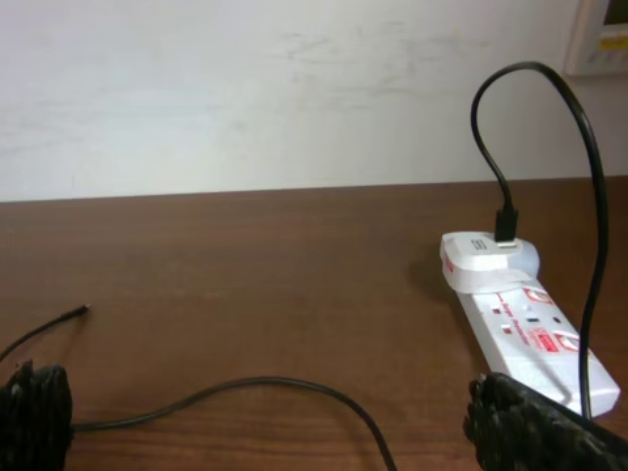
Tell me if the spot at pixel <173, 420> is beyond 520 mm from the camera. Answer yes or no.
No
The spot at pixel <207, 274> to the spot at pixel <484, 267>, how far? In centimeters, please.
26.5 cm
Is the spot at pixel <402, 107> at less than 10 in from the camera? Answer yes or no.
No
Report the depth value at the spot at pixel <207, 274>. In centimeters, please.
44.2 cm
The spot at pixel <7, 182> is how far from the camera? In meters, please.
0.620 m
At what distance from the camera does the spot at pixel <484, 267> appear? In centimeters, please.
34.9 cm
